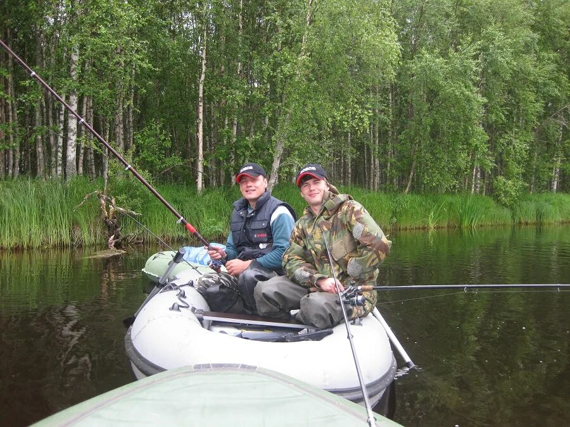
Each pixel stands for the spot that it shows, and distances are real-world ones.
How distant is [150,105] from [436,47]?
11.5 metres

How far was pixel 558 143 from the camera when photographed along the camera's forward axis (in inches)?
872

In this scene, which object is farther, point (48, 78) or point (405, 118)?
point (405, 118)

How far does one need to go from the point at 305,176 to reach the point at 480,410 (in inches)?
76.2

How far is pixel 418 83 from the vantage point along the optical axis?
16719mm

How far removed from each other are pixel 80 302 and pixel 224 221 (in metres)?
5.45

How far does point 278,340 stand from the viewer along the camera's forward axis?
3.22m

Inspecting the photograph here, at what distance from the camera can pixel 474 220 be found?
16297 millimetres

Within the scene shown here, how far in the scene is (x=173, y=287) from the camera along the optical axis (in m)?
3.99

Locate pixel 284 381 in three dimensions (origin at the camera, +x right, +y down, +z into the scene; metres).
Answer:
(0.00, 0.61, 1.78)

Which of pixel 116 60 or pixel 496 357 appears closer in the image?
pixel 496 357

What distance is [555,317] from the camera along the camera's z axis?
532cm

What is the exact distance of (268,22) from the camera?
1458 centimetres

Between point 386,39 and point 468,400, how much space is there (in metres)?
10.9

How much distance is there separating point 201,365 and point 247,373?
0.19 meters

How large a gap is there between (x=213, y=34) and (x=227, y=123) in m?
2.59

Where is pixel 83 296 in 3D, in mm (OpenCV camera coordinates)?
(-2424, 1000, 5883)

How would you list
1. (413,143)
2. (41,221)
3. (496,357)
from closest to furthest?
(496,357) < (41,221) < (413,143)

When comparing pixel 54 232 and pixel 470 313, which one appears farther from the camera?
pixel 54 232

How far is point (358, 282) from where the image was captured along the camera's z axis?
3.31m

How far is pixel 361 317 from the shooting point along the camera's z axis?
3303 millimetres

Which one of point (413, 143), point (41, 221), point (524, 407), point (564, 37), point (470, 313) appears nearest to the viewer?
point (524, 407)

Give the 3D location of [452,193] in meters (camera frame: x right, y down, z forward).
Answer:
(6.46, -0.78, 18.81)
